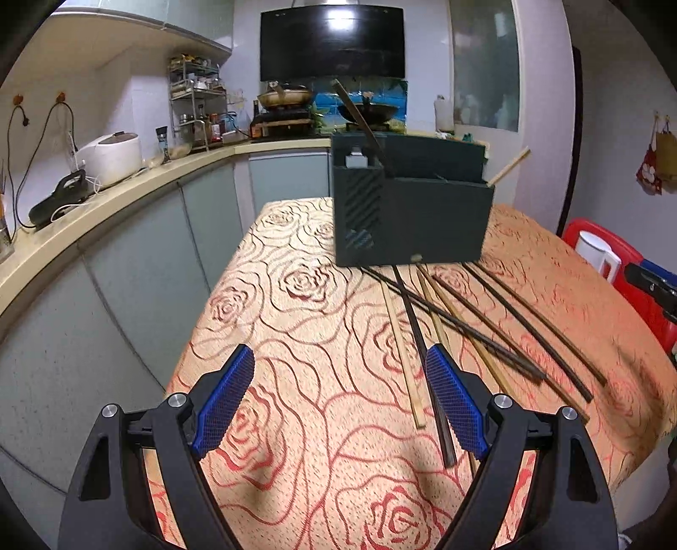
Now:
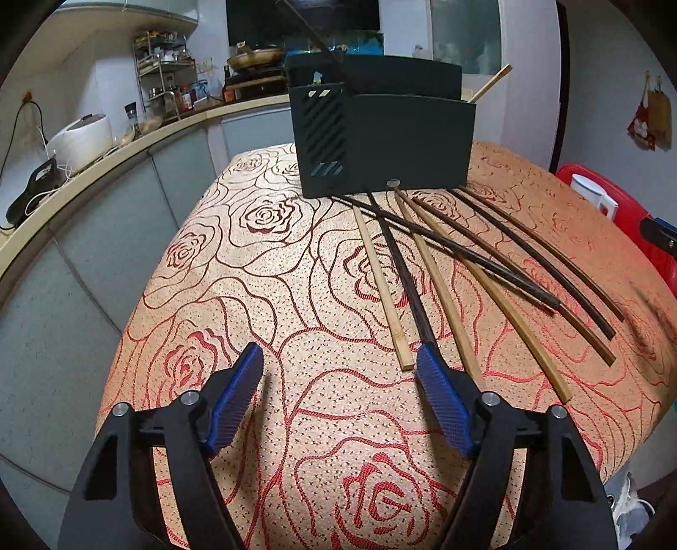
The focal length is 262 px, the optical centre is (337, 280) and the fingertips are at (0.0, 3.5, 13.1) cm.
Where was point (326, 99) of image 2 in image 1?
[367, 181]
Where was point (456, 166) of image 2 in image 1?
[472, 243]
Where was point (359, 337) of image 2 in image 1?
[385, 401]
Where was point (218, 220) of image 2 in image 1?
[258, 279]
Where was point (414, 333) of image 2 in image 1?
[428, 400]
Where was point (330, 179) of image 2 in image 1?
[361, 251]
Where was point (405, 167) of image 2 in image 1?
[428, 243]
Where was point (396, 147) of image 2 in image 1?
[422, 227]
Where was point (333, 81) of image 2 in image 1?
[373, 164]
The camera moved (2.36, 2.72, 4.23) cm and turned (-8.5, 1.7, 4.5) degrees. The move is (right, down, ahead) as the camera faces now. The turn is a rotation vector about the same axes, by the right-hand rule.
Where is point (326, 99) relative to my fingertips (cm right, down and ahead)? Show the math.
Match in image 1: (367, 181)
Lens distortion: too large to triangulate
Depth ≈ 20.8 cm
Right of the camera ≈ -1.1 cm
Down from the camera ≈ -17.5 cm
From the fingertips = (right, down, depth) − fingertips = (-1.1, -17.5, 20.8) − (0.0, 3.5, 13.1) = (-1.1, -21.0, 7.7) cm
Would the fingertips close on that exact spot? no
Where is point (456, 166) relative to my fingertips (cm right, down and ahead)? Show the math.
Match in image 1: (472, 243)
Lens distortion: too large to triangulate
Depth ≈ 27.2 cm
Right of the camera ≈ 14.4 cm
Down from the camera ≈ -13.9 cm
From the fingertips = (right, down, depth) − fingertips = (14.4, -13.9, 27.2) − (0.0, 3.5, 13.1) = (14.4, -17.4, 14.1) cm
Would the fingertips close on that exact spot? no
